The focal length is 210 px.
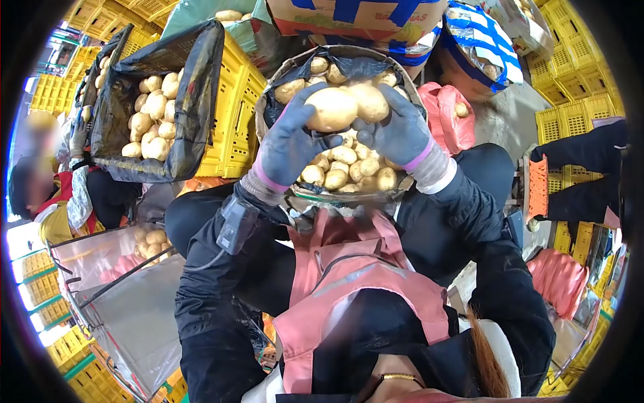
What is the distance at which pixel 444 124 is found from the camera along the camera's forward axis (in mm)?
529

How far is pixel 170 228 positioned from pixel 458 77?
98.1 centimetres

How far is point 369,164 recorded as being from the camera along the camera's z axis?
1.858 ft

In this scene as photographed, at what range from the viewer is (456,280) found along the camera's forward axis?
84.7cm

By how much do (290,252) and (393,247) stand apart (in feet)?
0.810

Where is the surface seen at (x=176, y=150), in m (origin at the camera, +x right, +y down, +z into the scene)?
(-0.310, -0.100, 0.347)

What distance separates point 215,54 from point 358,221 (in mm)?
708

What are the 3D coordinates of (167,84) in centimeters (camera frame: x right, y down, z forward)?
(-53.1, -38.7, 47.4)

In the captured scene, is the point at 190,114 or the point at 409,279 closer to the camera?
the point at 409,279

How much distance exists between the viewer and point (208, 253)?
257 millimetres

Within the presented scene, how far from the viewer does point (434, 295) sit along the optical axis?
255mm

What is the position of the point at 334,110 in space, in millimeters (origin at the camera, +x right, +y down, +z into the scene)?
(14, -107, 237)

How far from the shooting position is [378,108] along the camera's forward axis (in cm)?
25.7

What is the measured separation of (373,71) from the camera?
48.3 cm

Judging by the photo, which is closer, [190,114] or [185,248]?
[185,248]

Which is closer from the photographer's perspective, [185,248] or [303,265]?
[185,248]

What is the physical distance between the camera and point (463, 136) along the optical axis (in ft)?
2.032

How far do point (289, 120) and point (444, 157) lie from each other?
8.75 inches

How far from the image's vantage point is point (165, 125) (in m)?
0.480

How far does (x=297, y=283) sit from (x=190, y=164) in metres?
0.353

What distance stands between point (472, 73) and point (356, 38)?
0.422 meters
